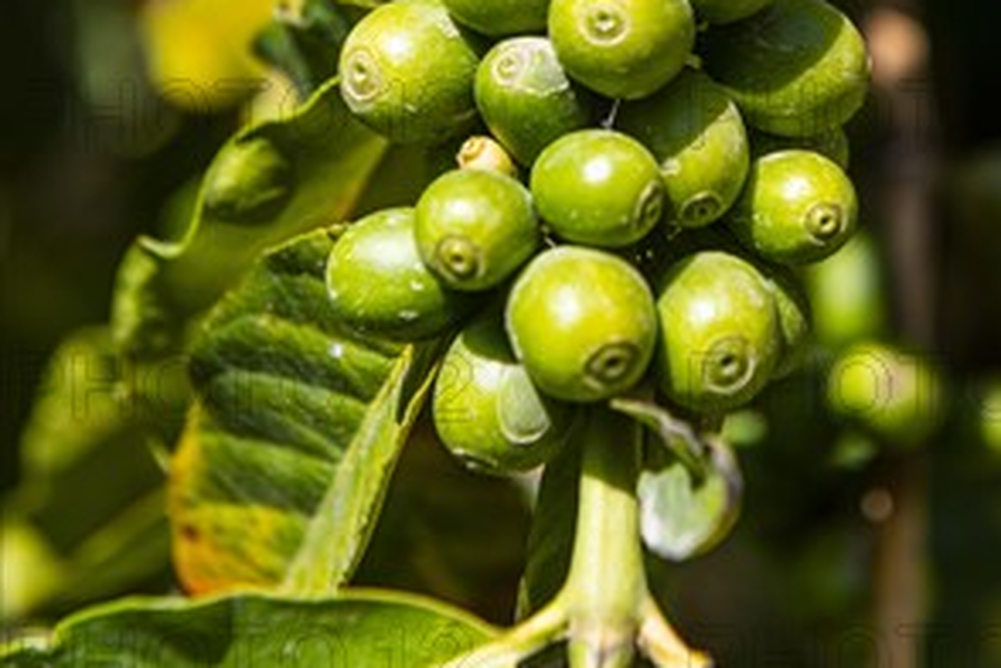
(1) What distance separates pixel (767, 489) from the camera in m? No need to be exact.
Solution: 0.36 m
(2) Need depth of the green leaf at (287, 434) from the camera. In m, please. No need to be exact.
Solution: 0.30 m
(3) Taking depth into account, what's the distance between pixel (760, 219) and pixel (246, 441) in m? No need to be exact.
Solution: 0.06 m
(4) What's the depth of pixel (604, 127) in this frame in m? No need to be exact.
Solution: 0.27 m
(5) Determine the distance from the green leaf at (287, 434) to pixel (604, 127). In m, please. No need to be exact.
Solution: 0.05 m
